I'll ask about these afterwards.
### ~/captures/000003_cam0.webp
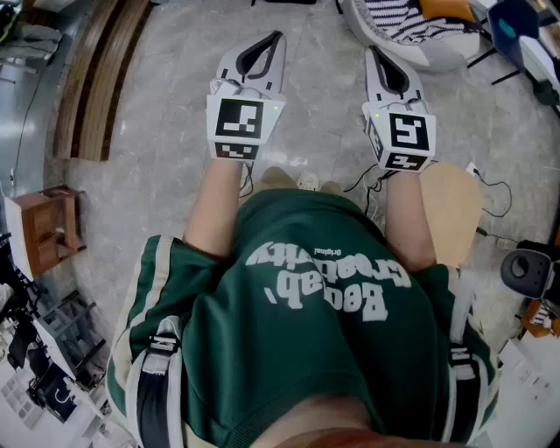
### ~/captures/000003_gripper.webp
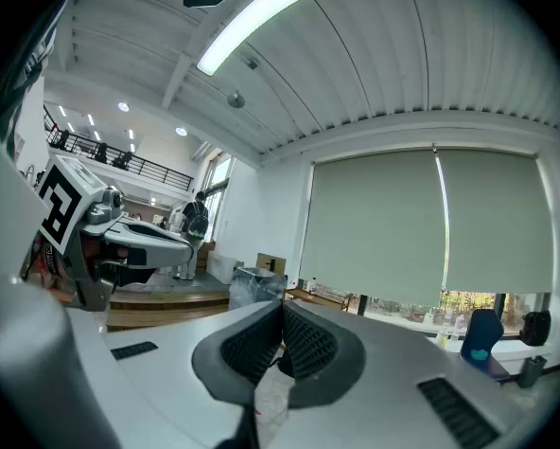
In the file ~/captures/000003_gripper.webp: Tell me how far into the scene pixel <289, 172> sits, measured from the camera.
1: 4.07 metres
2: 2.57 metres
2
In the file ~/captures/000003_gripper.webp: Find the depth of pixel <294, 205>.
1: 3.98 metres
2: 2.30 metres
2
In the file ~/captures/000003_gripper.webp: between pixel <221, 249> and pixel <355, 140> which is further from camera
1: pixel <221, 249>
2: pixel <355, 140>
1
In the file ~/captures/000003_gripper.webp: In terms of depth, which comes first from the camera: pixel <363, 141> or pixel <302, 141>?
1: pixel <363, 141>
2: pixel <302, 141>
1
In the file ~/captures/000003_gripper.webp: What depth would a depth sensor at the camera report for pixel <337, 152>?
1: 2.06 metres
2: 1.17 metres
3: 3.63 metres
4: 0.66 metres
1
